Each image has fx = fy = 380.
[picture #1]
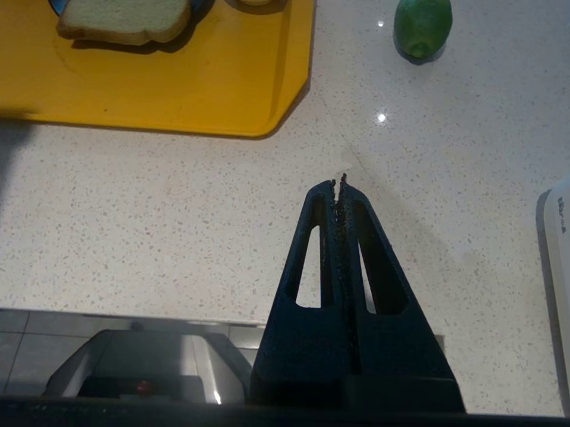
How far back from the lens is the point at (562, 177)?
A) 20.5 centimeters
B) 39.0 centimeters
B
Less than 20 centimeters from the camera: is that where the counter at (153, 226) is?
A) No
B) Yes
A
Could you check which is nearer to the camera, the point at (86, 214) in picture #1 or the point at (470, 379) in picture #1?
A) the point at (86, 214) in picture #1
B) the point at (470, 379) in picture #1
B
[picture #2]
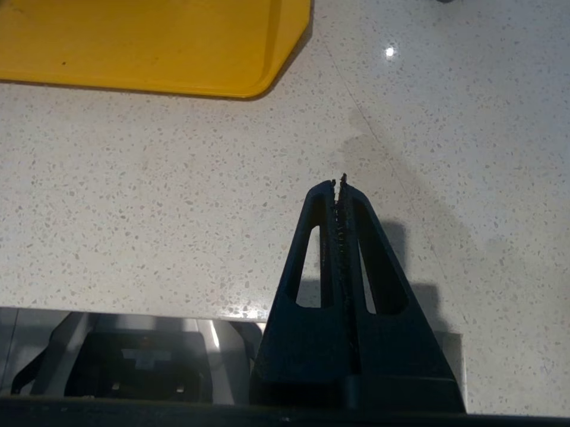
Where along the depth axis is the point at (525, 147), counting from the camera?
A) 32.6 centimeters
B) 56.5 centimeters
A
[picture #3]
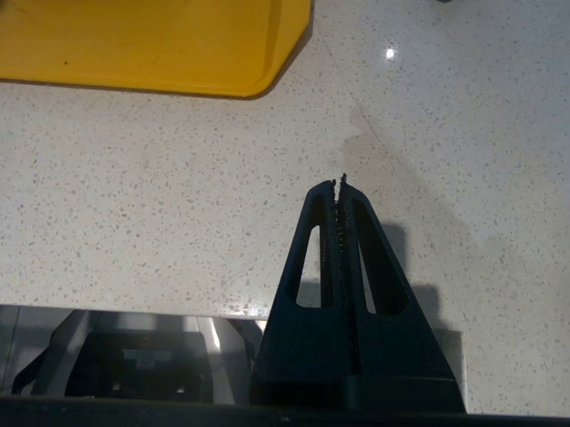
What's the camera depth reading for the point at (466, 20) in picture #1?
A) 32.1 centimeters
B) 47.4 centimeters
B
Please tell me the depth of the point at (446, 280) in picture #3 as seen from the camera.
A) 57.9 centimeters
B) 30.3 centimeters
B
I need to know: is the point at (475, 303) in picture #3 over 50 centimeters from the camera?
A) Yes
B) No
B
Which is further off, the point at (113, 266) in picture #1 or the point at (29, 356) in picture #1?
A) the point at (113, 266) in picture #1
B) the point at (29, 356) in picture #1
B
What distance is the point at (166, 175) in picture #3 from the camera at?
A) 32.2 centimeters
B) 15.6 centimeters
A
